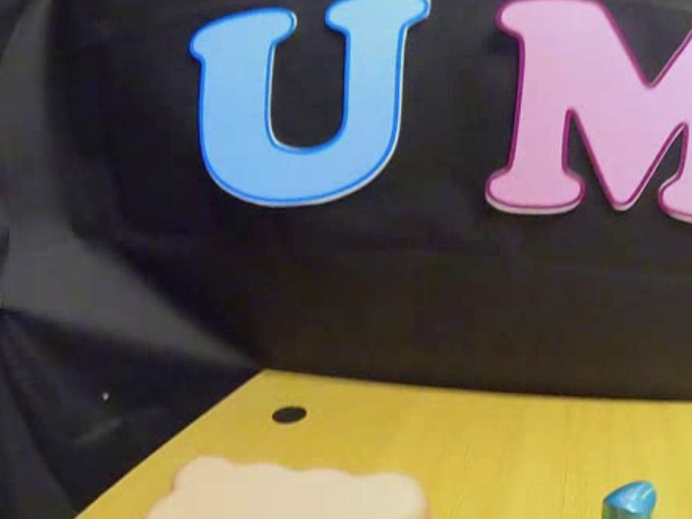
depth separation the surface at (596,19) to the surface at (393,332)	0.26 m
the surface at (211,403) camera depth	0.96 m
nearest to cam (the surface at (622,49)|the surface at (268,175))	the surface at (622,49)
